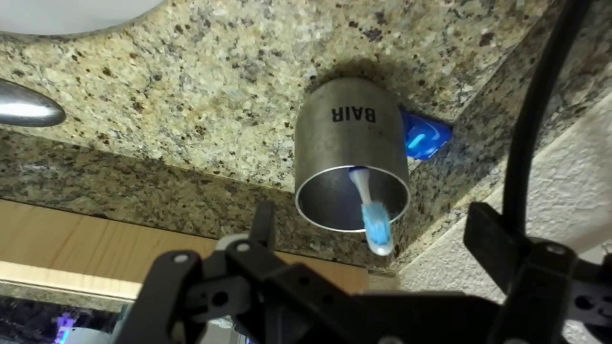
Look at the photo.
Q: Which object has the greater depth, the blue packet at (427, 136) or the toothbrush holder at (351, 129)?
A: The blue packet sits farther back.
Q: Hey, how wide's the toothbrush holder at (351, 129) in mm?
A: Somewhere near 79 millimeters.
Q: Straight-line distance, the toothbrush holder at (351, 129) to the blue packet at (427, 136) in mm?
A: That's roughly 108 millimeters.
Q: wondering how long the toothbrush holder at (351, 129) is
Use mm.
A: Probably 118 millimeters.
